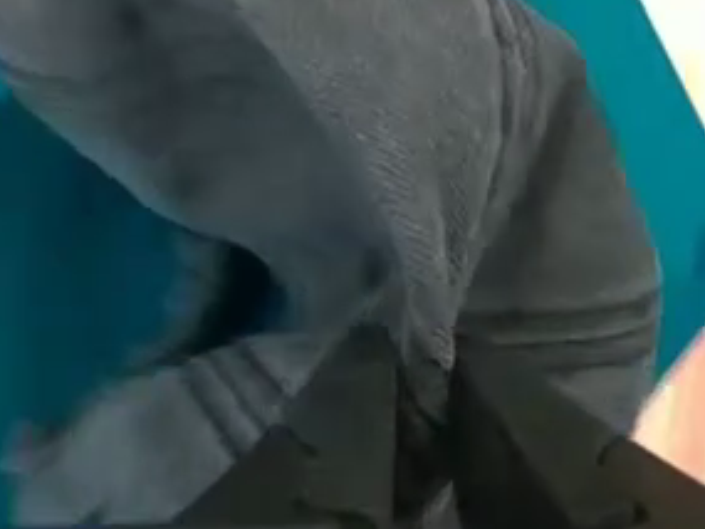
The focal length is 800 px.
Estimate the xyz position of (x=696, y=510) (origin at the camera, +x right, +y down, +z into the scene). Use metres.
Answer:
(0.026, 0.019, 0.062)

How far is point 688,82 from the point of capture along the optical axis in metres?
0.332

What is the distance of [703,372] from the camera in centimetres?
34.0

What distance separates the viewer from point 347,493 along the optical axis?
64mm

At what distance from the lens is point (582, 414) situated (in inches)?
3.12

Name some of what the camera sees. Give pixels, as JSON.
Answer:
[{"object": "cloth", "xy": [419, 453]}]

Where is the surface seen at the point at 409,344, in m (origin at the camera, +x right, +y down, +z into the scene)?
(0.007, 0.010, 0.100)

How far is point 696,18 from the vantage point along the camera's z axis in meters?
0.333

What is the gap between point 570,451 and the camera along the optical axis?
72 mm

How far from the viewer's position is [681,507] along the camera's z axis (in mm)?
62

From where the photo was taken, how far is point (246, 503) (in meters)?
0.062
